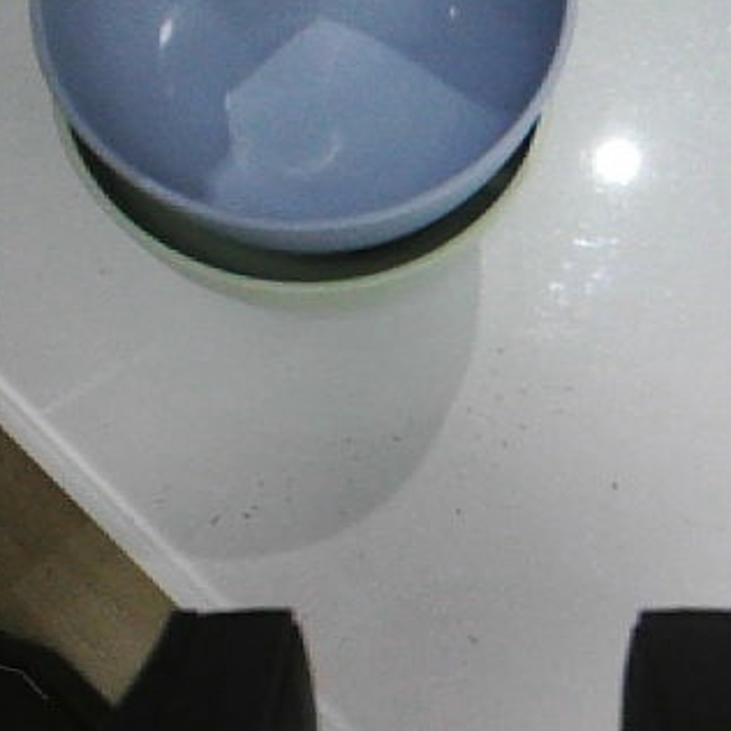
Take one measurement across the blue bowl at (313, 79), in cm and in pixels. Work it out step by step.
Physical size: about 12.5 cm
Edge pixels: (40, 57), (560, 57)
Size in the image = 560 - 40 = 520 px
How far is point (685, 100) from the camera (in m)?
0.367
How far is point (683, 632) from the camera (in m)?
0.101
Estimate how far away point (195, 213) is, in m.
0.266
